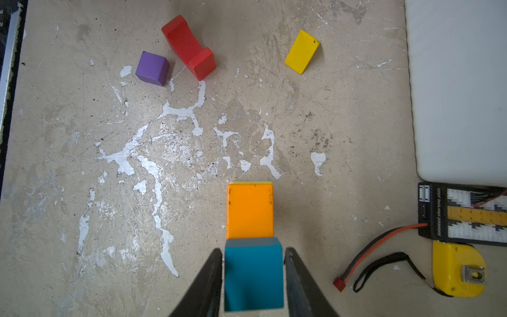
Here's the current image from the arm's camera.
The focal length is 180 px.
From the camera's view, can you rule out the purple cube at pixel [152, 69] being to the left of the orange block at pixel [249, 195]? no
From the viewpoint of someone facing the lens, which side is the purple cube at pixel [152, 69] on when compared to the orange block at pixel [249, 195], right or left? right
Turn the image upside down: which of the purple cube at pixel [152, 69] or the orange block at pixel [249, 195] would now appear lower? the purple cube
